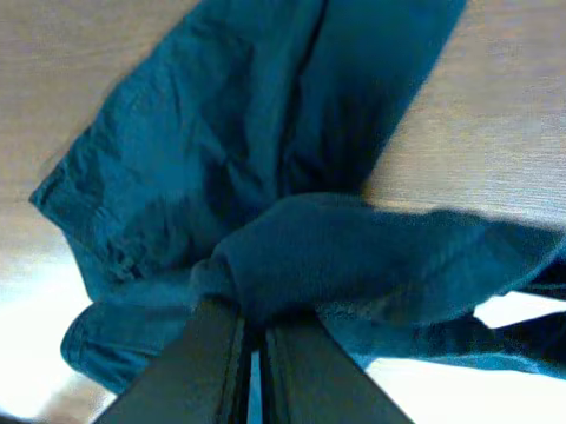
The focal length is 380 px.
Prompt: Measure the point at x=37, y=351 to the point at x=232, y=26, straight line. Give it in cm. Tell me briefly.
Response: The distance from the point at x=37, y=351 to the point at x=232, y=26 is 45.5 centimeters.

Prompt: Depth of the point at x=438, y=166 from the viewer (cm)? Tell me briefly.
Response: The point at x=438, y=166 is at a depth of 35.6 centimeters.

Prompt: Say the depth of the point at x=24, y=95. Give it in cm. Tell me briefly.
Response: The z-distance from the camera to the point at x=24, y=95 is 47.5 centimeters.

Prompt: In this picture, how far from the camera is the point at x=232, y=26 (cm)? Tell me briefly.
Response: The point at x=232, y=26 has a depth from the camera of 36.4 centimeters.

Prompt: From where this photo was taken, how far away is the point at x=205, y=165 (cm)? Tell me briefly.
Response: The point at x=205, y=165 sits 38.0 centimeters from the camera.

